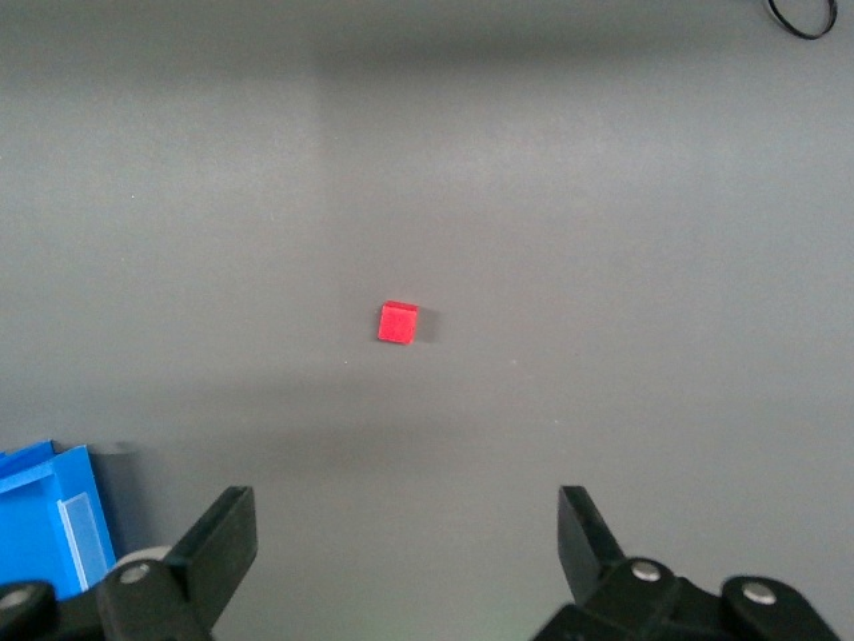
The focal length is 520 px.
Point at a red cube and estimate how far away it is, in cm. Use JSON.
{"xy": [398, 319], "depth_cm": 55.7}
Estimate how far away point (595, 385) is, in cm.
58.5
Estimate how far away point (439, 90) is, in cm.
53.0
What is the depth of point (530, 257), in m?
0.559
